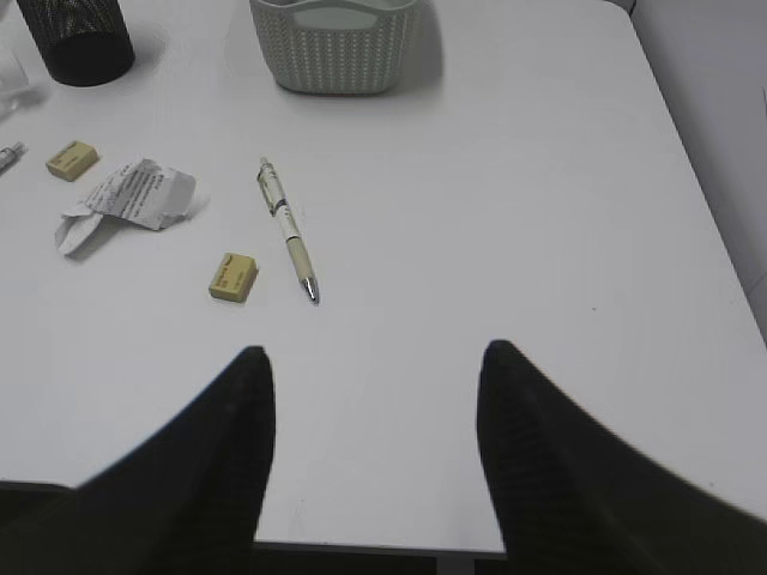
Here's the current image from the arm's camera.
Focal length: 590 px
Project the fingertip-to-pen at x=288, y=227 vector onto the approach axis: how long is it? Around 309 millimeters.
Does the hand's line of travel pass the pen at x=288, y=227 at a distance of 40 millimeters or less? No.
